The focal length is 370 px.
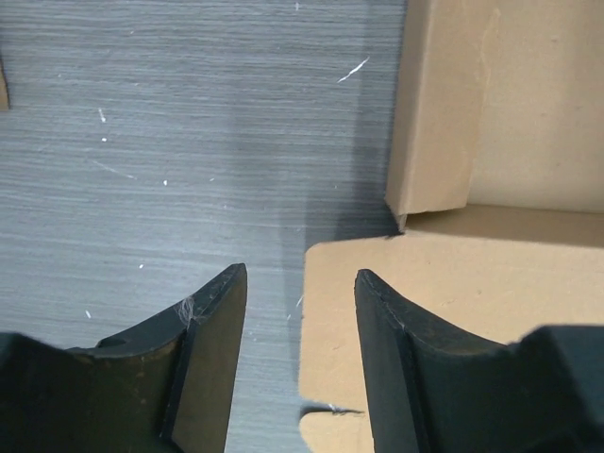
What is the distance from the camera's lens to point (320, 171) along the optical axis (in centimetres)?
26.8

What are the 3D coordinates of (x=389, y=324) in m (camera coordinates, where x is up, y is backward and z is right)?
(-0.023, -0.089, 0.021)

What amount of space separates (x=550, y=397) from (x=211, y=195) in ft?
0.865

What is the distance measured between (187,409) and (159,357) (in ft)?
0.067

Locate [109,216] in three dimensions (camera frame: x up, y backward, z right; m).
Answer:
(0.009, -0.292, -0.153)

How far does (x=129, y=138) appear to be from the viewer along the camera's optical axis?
0.275 meters

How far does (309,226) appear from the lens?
0.279 meters

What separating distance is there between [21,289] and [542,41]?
1.442 ft

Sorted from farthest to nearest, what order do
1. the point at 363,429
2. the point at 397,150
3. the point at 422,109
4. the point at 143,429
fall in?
the point at 363,429 → the point at 397,150 → the point at 422,109 → the point at 143,429

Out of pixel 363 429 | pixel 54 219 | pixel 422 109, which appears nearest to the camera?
pixel 422 109

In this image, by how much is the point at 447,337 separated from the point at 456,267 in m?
0.159

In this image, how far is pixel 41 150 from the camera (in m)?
0.283

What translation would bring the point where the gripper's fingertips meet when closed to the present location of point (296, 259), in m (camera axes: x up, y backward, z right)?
(-0.007, -0.137, -0.002)

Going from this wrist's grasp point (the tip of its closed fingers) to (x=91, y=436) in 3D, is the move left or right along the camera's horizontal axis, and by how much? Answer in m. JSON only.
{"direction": "left", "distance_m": 0.026}

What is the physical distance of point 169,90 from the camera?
0.264 m

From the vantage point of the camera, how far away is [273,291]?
29.4 cm

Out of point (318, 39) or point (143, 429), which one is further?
point (318, 39)

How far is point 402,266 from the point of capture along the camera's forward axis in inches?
9.06

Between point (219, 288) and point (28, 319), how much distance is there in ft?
0.992

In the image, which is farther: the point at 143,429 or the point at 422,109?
the point at 422,109

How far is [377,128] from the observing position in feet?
0.845

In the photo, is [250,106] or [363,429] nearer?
[250,106]

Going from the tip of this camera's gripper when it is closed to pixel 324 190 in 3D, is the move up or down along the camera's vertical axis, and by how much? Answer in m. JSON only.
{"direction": "up", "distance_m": 0.045}

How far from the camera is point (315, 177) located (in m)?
0.270

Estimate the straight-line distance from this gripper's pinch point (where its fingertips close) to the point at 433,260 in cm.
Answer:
11.1

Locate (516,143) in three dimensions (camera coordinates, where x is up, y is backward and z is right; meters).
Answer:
(0.058, -0.251, 0.147)

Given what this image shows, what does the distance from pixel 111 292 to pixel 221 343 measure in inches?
9.62
